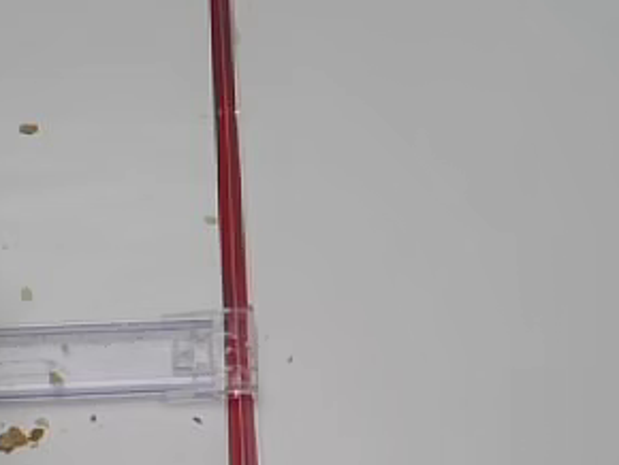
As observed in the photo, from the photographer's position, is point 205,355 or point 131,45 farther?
point 131,45

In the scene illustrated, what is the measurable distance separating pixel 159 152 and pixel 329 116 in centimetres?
7.8

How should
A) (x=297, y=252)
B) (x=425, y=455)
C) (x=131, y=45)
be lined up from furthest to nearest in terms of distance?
(x=131, y=45), (x=297, y=252), (x=425, y=455)

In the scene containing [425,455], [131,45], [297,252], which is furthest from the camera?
[131,45]

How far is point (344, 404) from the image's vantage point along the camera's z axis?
1.258ft

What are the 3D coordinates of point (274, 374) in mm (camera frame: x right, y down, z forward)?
(-13, 54, 390)

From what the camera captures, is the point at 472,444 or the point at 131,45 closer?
the point at 472,444

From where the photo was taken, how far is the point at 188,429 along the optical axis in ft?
1.237

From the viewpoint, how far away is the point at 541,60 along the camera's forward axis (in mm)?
496

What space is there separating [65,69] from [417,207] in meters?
0.180

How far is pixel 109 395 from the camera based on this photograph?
384 mm

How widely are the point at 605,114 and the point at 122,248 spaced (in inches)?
8.63

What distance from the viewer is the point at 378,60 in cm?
49.5

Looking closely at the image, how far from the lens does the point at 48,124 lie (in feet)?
1.537

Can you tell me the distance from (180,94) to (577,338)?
0.207 meters

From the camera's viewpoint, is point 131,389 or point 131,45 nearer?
point 131,389

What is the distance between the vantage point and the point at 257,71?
0.491m

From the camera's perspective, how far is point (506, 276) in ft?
1.376

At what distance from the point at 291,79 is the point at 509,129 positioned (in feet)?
0.329

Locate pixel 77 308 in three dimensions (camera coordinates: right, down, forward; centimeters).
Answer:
(-9.2, 3.0, 40.6)

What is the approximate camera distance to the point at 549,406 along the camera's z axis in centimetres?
38.5

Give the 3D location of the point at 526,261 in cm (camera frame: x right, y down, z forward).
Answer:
(8.6, 1.2, 42.5)

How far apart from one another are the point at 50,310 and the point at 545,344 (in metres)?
0.192
